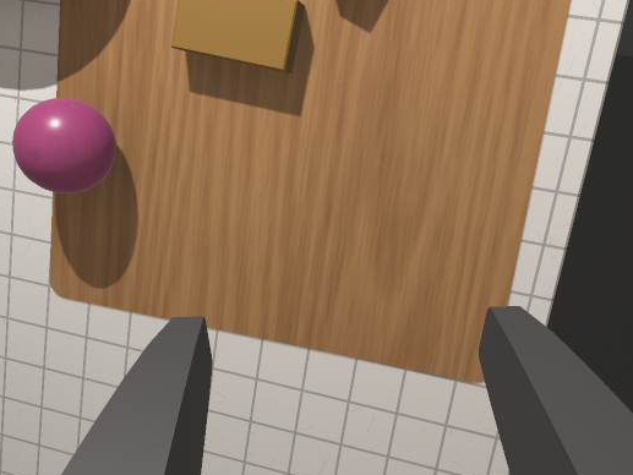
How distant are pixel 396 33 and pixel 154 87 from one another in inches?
6.98

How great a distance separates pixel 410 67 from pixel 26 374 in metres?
0.400

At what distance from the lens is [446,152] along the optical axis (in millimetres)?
380

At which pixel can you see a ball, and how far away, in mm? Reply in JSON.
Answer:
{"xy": [64, 146], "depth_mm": 366}

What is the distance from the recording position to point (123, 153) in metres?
0.426

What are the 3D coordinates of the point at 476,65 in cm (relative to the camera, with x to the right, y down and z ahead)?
(10.5, -11.2, 36.5)

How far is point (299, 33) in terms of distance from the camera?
380 mm

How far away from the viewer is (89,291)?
0.456m

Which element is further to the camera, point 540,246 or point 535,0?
point 540,246

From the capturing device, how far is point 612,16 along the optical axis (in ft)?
1.131

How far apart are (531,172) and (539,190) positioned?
0.013 meters

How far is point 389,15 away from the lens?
36.9 centimetres

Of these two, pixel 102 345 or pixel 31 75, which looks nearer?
pixel 31 75

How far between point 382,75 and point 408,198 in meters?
0.086

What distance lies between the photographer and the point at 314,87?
38.8 cm

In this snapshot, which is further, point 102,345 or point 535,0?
point 102,345

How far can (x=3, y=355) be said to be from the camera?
19.15 inches

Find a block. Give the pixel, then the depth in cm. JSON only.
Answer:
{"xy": [238, 25], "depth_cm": 36.6}

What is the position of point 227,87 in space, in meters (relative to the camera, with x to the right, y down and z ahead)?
(-0.064, -0.107, 0.400)
